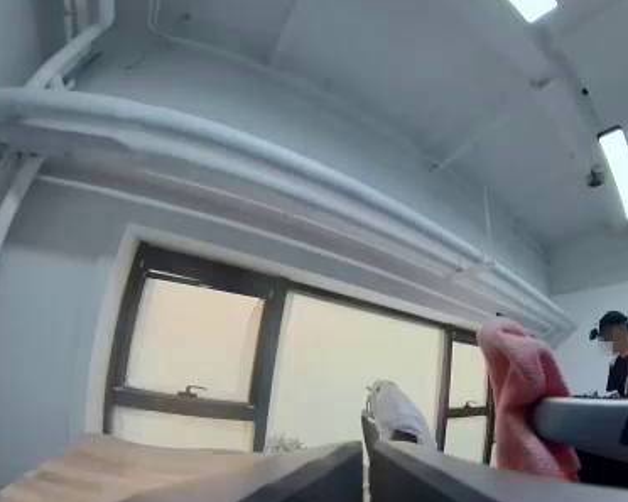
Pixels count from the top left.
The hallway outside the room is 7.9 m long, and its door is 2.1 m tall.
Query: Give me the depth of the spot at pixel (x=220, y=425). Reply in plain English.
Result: The depth is 4.3ft.
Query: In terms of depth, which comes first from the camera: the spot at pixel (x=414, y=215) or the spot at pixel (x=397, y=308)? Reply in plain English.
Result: The spot at pixel (x=414, y=215), I think.
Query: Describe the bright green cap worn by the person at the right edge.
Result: The person's cap is not bright green; it is black or very dark.
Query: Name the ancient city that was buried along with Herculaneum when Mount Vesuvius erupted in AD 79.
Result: Pompeii
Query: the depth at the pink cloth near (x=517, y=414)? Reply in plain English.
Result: I'd say 0.3ft.
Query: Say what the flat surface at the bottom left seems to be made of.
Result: It seems to be made of wood.
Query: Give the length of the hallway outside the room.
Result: 7.9 m
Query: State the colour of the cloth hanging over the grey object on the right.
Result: The cloth is pink.
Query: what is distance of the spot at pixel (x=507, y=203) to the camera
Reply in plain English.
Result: Estimated at 8.1ft.
